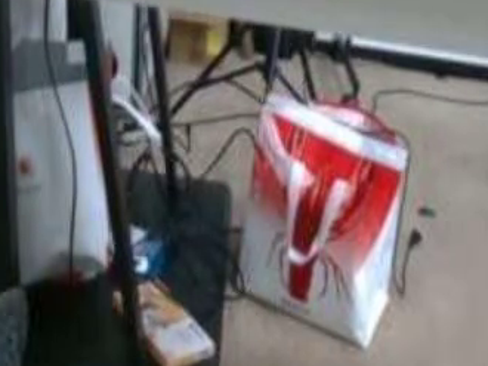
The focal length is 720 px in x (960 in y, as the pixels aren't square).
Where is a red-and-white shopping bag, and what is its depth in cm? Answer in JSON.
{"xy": [330, 166], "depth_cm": 132.1}
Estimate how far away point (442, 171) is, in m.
2.149
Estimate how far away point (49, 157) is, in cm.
111.0
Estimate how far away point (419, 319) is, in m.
1.513
